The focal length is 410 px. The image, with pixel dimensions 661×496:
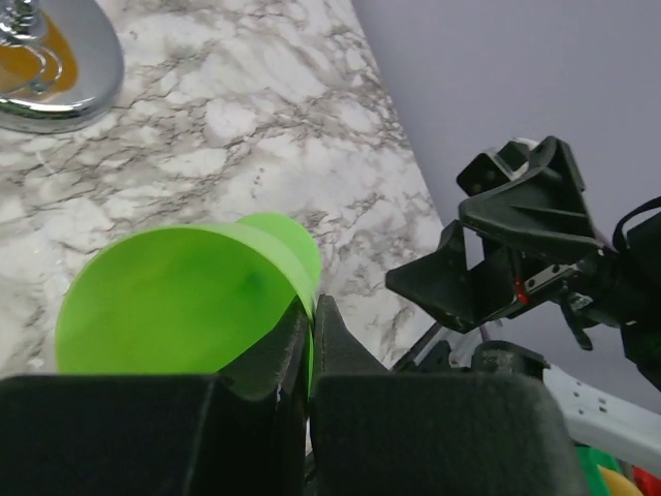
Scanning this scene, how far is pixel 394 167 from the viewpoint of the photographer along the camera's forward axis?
25.71 inches

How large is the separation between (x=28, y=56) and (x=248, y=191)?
0.198 m

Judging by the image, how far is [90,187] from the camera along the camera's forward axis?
299 mm

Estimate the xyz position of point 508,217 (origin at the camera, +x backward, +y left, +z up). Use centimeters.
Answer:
(-23.0, -10.0, 2.0)

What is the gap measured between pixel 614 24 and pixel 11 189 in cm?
71.2

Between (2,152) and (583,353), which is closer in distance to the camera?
(2,152)

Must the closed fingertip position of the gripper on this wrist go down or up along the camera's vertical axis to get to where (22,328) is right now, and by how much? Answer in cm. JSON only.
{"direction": "down", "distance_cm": 2.7}

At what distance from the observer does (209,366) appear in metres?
0.165

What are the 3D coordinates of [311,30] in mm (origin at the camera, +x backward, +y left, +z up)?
(-589, 33, 326)

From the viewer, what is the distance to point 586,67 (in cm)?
57.8

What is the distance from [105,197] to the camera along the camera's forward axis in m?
0.305

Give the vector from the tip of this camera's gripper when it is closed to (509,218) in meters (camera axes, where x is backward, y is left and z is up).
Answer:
(-0.080, -0.107, 0.038)

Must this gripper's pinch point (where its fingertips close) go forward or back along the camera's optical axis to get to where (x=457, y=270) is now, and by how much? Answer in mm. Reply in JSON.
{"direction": "forward", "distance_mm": 165}

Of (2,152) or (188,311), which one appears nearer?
(188,311)

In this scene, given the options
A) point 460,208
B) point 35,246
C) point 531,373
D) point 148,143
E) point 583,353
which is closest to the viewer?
point 460,208

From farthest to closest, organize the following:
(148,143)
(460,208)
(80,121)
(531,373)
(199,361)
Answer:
1. (531,373)
2. (148,143)
3. (80,121)
4. (460,208)
5. (199,361)

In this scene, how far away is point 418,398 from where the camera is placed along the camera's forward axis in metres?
0.033

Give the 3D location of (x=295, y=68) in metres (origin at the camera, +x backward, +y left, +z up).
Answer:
(-0.533, 0.050, 0.244)

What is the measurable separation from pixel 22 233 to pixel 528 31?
684 mm

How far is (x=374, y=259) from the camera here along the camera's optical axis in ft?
1.773

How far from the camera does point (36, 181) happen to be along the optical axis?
27.4 centimetres

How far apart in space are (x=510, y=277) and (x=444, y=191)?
486 millimetres

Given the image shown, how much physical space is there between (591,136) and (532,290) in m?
0.457

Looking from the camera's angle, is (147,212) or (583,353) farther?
(583,353)

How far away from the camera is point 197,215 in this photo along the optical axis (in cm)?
36.0

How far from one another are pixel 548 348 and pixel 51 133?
0.793 meters

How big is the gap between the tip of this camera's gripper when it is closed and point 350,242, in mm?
367
